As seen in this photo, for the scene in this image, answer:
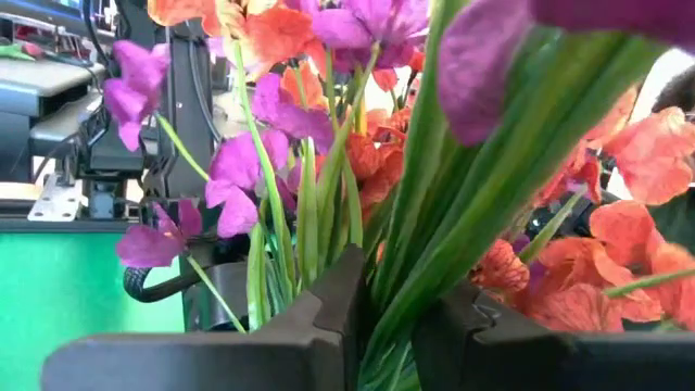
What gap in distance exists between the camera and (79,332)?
0.35 meters

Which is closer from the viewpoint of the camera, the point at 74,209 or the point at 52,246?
the point at 52,246

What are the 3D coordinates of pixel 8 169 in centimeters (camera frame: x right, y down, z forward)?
(-67.1, -5.7, 68.3)

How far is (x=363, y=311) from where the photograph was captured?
86mm

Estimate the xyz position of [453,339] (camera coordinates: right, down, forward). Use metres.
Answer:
(0.019, 0.026, 0.064)

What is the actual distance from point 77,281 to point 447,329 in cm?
49.7

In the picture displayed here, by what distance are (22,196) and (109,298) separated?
28.6cm

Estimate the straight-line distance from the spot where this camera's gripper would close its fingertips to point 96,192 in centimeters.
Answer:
55.9

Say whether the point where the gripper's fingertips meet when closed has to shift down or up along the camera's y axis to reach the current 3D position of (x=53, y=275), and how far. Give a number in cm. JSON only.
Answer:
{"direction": "down", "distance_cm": 7.2}

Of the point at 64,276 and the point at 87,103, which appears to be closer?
the point at 64,276

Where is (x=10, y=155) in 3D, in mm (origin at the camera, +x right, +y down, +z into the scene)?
(-663, -84, 678)

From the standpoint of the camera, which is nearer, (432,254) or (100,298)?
(432,254)

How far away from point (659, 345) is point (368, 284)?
6.2 cm

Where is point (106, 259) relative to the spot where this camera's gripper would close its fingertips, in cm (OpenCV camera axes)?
(-33.7, 6.2, 35.8)

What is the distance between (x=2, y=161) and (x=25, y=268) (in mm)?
422

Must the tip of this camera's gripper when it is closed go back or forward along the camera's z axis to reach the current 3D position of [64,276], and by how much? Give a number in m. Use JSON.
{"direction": "forward", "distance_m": 0.308}

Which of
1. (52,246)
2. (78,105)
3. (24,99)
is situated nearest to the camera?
(52,246)

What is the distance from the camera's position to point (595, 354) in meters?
0.04

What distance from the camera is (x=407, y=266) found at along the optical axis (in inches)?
3.16

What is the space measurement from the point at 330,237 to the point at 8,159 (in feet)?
2.87

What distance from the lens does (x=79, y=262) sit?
1.474 ft

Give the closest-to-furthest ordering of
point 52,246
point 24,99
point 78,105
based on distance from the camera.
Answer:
point 52,246 → point 24,99 → point 78,105

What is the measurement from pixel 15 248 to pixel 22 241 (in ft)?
0.05

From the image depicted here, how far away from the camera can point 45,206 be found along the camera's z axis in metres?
0.51

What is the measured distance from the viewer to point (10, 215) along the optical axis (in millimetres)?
477

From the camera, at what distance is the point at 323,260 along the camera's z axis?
0.373ft

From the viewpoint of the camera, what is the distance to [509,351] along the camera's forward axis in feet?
0.15
